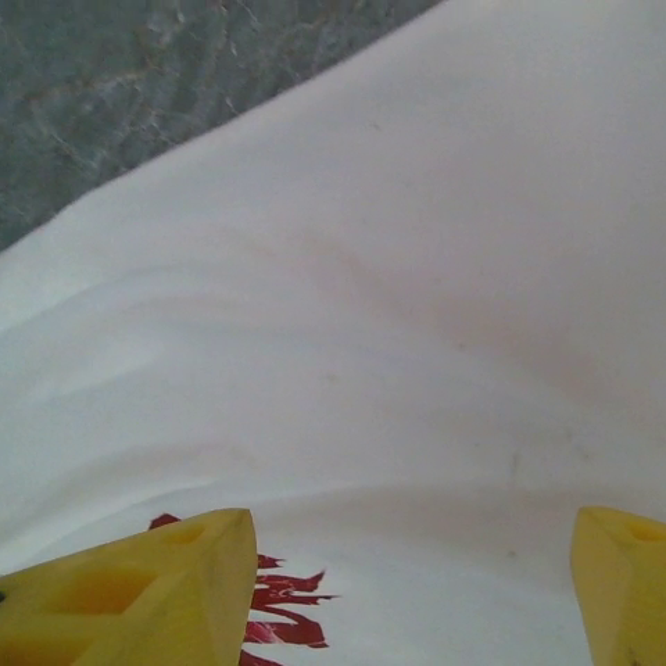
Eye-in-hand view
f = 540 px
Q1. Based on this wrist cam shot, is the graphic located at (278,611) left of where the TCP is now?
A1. Yep.

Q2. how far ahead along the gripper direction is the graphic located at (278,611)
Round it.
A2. 5 centimetres.

